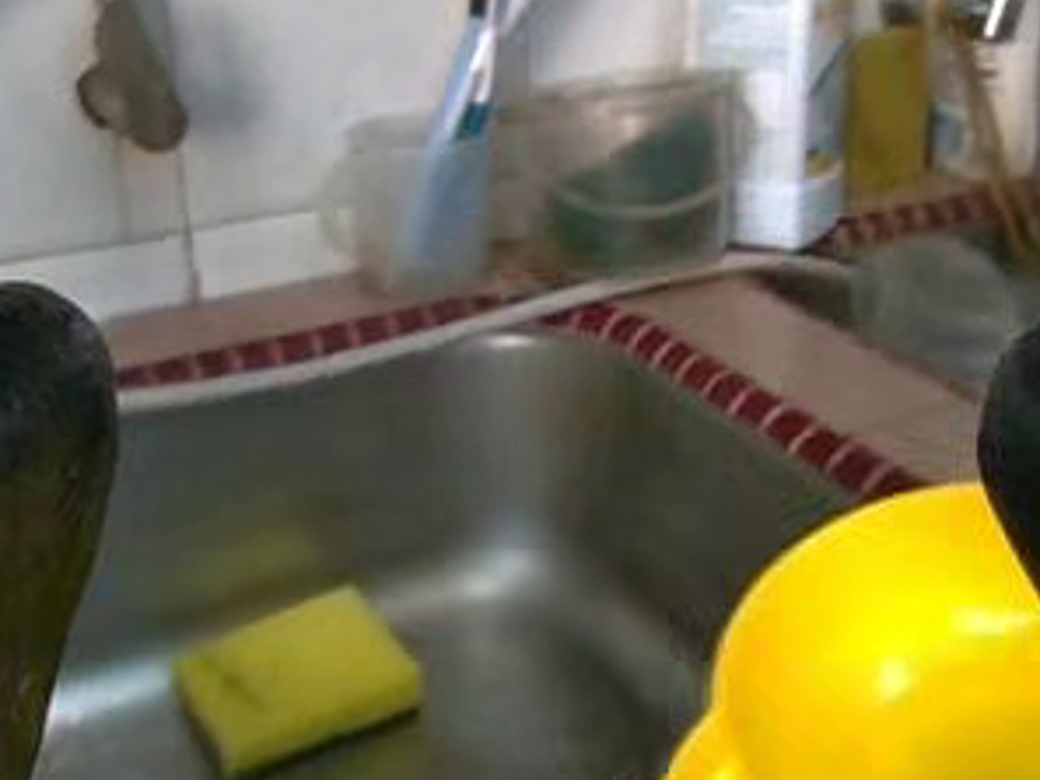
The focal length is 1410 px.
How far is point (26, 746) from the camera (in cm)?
8.5
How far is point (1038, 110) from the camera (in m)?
0.828
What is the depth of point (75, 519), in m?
0.095
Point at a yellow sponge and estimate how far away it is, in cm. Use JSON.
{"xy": [316, 673], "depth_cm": 62.5}
